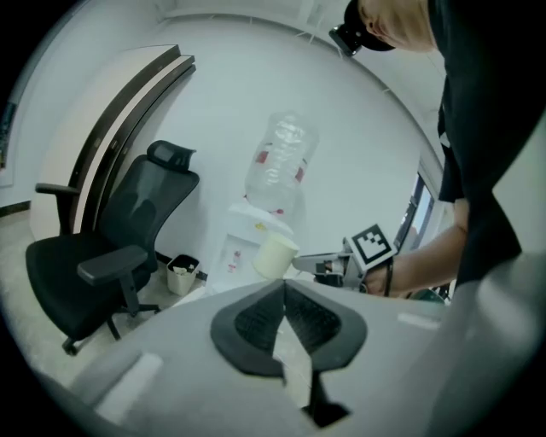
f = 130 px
Need to know the nearer one: the spot at <385, 173> or the spot at <171, 140>.
The spot at <171, 140> is closer to the camera.
Need to know the nearer one: the spot at <212, 129> or the spot at <392, 207>.
The spot at <212, 129> is closer to the camera.
Need to know the nearer one: the spot at <243, 245> or the spot at <165, 285>.
The spot at <243, 245> is closer to the camera.
What's the as-the-crow-flies distance from the spot at <243, 245> to the spot at <212, 129>?
Just about 878mm.
What's the straight distance from the spot at <385, 173> over to the spot at <328, 128>?
roughly 781mm
Compute the depth of the spot at <328, 128> in camera coordinates.
Estimated at 910mm.
